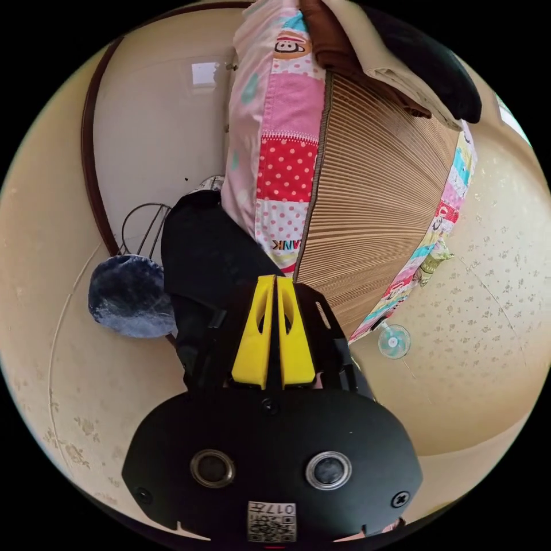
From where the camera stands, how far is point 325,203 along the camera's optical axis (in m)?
0.312

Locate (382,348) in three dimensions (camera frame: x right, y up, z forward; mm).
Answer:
(1110, -703, 1427)

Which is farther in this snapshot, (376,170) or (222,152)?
(222,152)

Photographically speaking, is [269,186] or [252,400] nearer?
[252,400]

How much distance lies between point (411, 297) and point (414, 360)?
2.427 ft

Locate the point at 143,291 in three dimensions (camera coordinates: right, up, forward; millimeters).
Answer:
(-413, -31, 397)

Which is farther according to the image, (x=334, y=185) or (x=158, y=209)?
(x=158, y=209)

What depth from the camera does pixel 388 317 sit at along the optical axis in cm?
160.9

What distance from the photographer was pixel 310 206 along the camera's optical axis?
0.999 ft

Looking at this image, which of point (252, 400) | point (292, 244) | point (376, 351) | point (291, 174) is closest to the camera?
point (252, 400)

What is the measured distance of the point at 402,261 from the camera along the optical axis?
0.754 meters

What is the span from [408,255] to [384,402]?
2.172 m

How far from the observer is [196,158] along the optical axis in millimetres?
590

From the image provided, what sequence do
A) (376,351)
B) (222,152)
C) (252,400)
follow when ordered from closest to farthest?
(252,400) < (222,152) < (376,351)

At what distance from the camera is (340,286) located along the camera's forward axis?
599 mm

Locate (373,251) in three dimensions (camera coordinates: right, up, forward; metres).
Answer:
(0.359, 0.112, 0.540)

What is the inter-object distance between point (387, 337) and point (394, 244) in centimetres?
133.2

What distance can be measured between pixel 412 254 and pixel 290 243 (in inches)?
34.72

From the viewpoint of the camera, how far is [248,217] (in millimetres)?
339

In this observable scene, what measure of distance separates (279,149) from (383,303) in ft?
4.351

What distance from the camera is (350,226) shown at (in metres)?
0.395

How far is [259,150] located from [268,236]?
0.565 feet

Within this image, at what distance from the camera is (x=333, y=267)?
48.6cm
